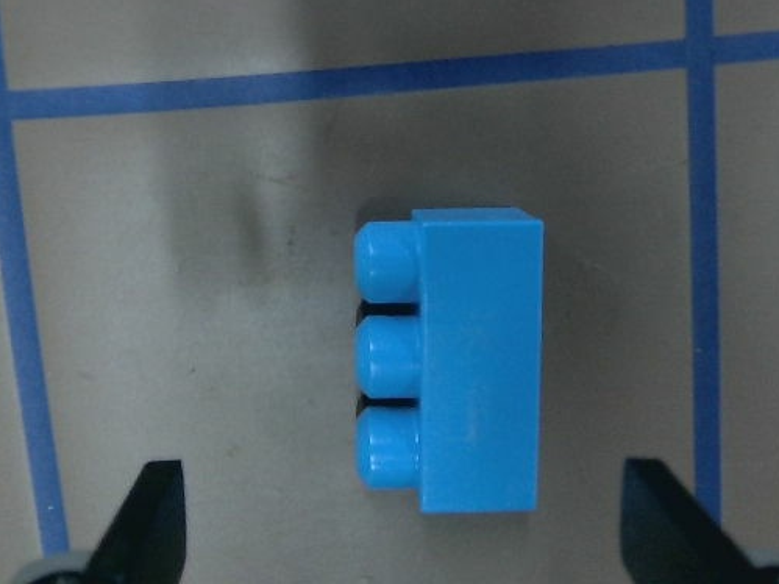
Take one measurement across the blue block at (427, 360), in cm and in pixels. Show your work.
Physical size ≈ 5.6 cm
Endpoints: (356, 360), (540, 360)
Size in pixels = 540 - 356 = 184 px
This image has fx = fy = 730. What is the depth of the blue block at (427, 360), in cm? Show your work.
Depth = focal length × physical size / size in pixels = 730 × 5.6 / 184 = 22.2 cm
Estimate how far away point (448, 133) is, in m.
0.244
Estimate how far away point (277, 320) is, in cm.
25.3
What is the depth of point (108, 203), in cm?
24.4
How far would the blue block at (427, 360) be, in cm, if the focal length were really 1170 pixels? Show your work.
Depth = focal length × physical size / size in pixels = 1170 × 5.6 / 184 = 35.6 cm
